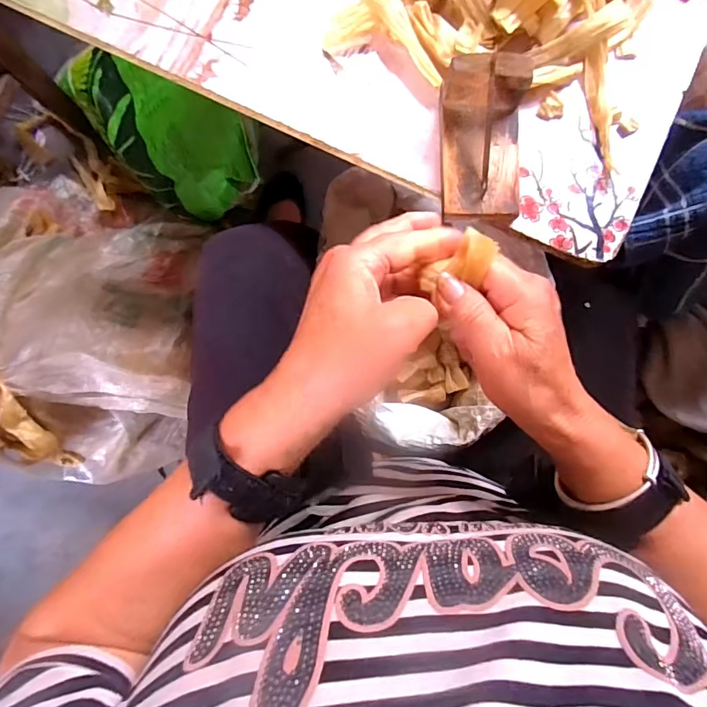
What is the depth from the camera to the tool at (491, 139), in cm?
36.7
